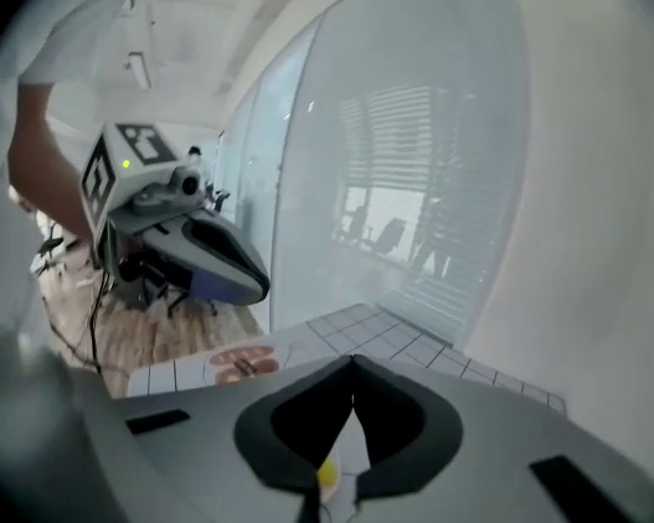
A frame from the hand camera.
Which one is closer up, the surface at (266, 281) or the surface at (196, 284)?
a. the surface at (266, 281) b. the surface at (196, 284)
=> b
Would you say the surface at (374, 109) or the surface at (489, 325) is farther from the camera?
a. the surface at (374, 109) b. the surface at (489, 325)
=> a
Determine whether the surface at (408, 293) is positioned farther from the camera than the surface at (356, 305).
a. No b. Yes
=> a
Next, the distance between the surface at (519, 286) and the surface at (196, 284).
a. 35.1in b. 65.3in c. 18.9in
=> c
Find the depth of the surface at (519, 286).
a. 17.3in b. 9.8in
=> b
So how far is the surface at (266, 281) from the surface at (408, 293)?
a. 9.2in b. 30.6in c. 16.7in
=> c
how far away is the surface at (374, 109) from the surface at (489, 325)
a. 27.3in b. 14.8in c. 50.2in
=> a
